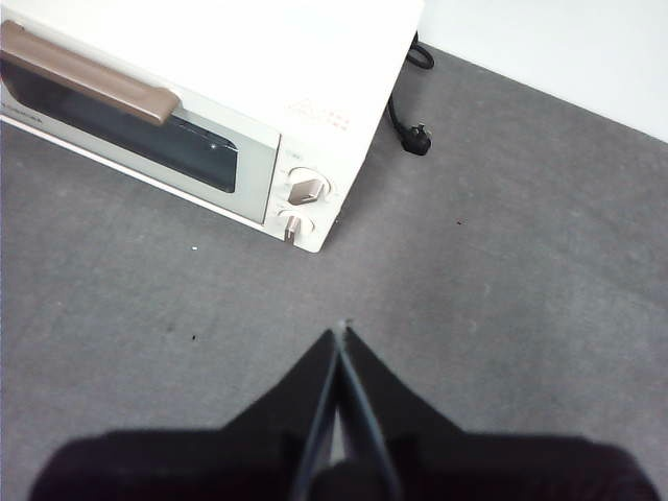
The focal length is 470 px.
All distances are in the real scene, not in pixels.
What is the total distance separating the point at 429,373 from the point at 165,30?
1.343 ft

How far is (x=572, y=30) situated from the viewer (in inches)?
25.72

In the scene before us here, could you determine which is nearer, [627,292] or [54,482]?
[54,482]

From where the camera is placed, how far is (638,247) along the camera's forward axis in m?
0.663

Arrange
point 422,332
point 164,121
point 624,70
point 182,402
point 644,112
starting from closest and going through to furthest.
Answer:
point 164,121 → point 182,402 → point 422,332 → point 624,70 → point 644,112

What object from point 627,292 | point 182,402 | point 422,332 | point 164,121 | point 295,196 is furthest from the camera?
point 627,292

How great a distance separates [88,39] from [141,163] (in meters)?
0.149

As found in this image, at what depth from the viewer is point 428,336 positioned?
53.1 centimetres

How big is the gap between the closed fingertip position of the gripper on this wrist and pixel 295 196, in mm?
263

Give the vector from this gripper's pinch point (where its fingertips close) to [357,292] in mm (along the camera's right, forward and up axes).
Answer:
(17, 397, -24)

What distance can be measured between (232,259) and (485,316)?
0.991ft

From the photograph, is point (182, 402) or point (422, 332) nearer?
point (182, 402)

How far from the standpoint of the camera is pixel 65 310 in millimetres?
447

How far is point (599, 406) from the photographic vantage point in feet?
1.806

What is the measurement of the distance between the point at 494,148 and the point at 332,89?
0.376 metres

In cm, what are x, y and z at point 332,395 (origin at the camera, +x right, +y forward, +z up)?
(-0.2, 10.9, -3.4)

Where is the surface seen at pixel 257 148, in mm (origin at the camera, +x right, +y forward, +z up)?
(-68, 375, 80)

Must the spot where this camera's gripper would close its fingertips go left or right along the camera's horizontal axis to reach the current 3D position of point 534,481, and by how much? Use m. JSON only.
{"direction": "right", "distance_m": 0.022}

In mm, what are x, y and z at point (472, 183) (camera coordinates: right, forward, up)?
(176, 637, 89)

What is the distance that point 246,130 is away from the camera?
0.360 m

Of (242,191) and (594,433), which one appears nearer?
(242,191)

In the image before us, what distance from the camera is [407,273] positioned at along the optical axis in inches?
21.92

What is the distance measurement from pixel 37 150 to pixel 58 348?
21.7cm

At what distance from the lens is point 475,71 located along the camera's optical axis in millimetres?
727

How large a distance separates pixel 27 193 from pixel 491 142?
575mm

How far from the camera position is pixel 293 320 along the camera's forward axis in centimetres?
49.9

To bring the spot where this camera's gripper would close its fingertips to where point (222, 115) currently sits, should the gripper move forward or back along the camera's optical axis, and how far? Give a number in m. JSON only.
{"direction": "forward", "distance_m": 0.221}
